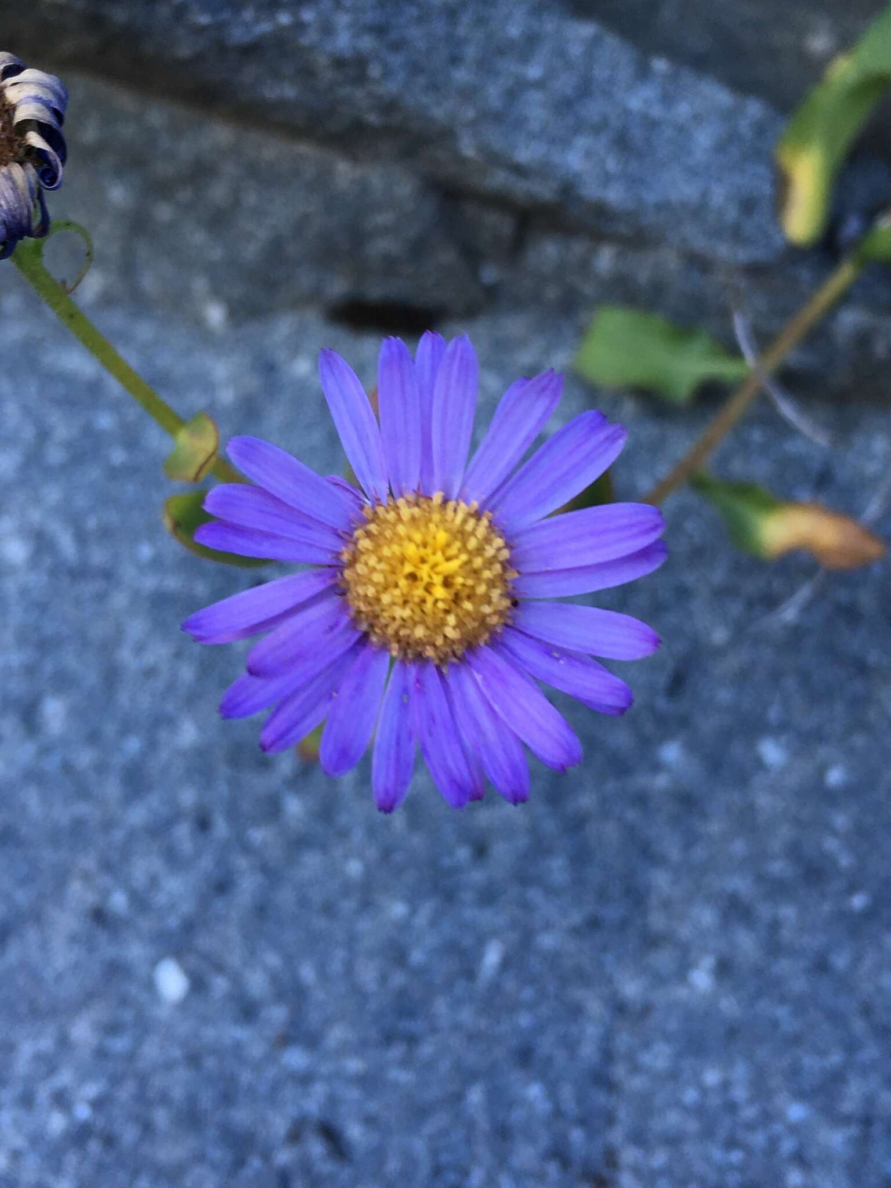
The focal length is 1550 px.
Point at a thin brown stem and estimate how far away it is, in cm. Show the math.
Pixel: (760, 376)
Edge pixels: (656, 502), (858, 259)
Size in pixels = sqrt((858 - 656)^2 + (502 - 259)^2) = 316 px
Real size: about 2.9 cm
Distance = focal length * real size / size in pixels = 1550 * 2.9 / 316 = 14.2 cm
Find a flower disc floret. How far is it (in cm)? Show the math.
Pixel: (428, 578)
Edge pixels: (355, 530), (503, 625)
Size in pixels = sqrt((503 - 355)^2 + (625 - 530)^2) = 176 px
Real size: about 1.3 cm
Distance = focal length * real size / size in pixels = 1550 * 1.3 / 176 = 11.4 cm
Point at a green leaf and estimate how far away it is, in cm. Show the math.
Pixel: (788, 525)
Edge pixels: (690, 485), (883, 556)
Size in pixels = sqrt((883 - 690)^2 + (556 - 485)^2) = 206 px
Real size: about 1.8 cm
Distance = focal length * real size / size in pixels = 1550 * 1.8 / 206 = 13.5 cm
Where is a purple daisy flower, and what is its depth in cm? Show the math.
Pixel: (433, 579)
Edge pixels: (340, 775), (543, 372)
Size in pixels = sqrt((543 - 340)^2 + (775 - 372)^2) = 451 px
Real size: about 3.4 cm
Distance = focal length * real size / size in pixels = 1550 * 3.4 / 451 = 11.7 cm
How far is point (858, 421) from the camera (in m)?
0.157
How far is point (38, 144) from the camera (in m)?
0.103
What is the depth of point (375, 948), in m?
0.141
